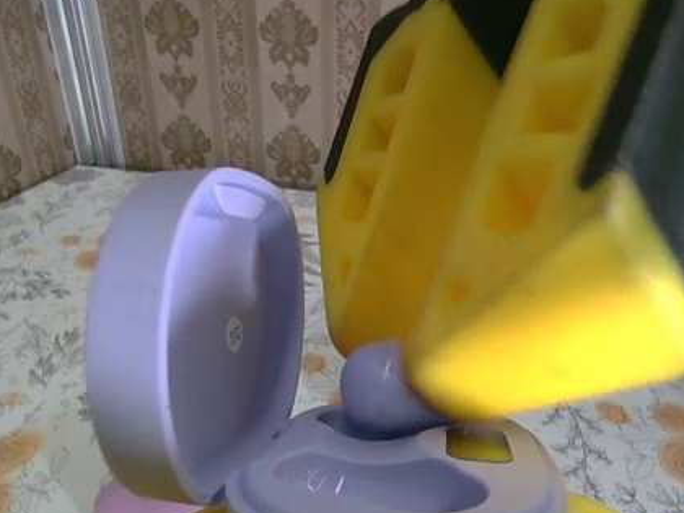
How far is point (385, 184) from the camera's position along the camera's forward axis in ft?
0.34

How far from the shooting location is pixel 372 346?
0.10m

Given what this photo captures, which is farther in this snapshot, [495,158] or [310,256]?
[310,256]

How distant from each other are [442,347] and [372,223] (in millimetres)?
30

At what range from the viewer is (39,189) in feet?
2.41

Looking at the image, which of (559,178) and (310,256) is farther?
(310,256)

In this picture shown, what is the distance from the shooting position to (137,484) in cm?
6.5

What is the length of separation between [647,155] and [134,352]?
0.184ft

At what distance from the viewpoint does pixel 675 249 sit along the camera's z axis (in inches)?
2.79

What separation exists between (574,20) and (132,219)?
61 mm

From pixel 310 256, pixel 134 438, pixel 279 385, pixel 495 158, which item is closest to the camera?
pixel 134 438

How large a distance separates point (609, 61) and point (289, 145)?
723 millimetres

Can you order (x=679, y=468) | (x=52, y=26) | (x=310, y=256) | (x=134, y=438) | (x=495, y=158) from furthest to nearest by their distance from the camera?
(x=52, y=26) > (x=310, y=256) > (x=679, y=468) > (x=495, y=158) > (x=134, y=438)

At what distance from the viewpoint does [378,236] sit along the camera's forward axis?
0.10 meters

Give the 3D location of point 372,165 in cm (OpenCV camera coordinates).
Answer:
(0.5, -1.6, 11.3)

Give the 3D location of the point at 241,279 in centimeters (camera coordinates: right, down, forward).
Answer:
(-1.5, 0.4, 9.6)

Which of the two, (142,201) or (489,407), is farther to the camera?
(489,407)

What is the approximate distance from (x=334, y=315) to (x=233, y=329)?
0.061 ft

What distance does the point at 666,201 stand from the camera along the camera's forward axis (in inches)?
2.73

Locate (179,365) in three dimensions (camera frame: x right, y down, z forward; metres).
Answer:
(-0.019, 0.013, 0.075)

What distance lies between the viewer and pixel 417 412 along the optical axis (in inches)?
3.48

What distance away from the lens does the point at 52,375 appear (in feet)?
1.42
